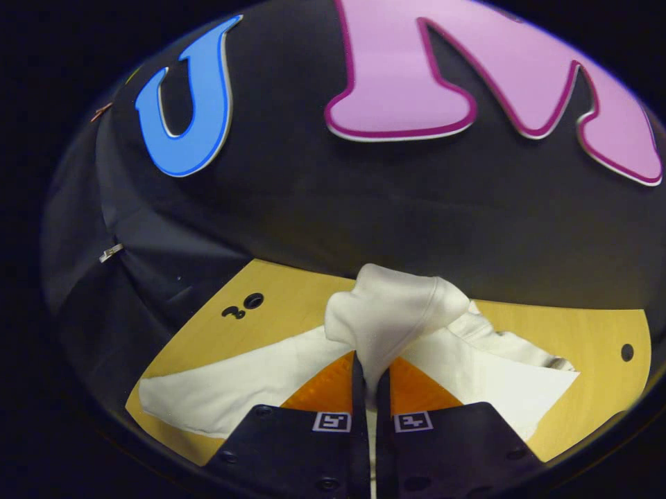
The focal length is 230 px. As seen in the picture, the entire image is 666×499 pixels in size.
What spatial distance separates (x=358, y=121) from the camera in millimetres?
168

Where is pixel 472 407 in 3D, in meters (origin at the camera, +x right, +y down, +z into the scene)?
(0.054, 0.074, 0.055)

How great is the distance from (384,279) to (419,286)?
1.11 inches

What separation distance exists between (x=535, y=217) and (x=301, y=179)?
0.950 feet

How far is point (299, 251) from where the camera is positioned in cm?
43.6

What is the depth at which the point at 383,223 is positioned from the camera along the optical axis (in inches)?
11.17

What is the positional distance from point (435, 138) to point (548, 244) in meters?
0.214

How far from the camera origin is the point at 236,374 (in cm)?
29.9

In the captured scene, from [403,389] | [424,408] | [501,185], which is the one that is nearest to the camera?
[424,408]

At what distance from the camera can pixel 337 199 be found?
0.910 ft

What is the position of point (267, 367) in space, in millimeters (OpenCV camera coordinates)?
(-114, 216, 307)

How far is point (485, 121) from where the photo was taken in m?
0.123

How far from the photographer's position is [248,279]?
546 mm

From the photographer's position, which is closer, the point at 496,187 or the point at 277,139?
the point at 496,187

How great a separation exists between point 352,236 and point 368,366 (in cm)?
23.8

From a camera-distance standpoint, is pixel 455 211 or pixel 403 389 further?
pixel 455 211

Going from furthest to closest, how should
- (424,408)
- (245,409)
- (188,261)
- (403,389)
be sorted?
(188,261), (245,409), (403,389), (424,408)

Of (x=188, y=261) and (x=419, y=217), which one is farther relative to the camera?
(x=188, y=261)

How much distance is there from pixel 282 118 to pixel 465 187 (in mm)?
211

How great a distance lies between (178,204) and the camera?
44.1cm

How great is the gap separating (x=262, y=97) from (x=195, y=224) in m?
0.457

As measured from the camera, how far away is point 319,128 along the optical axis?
0.648 ft

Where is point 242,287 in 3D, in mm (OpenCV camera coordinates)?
(-231, 105, 524)
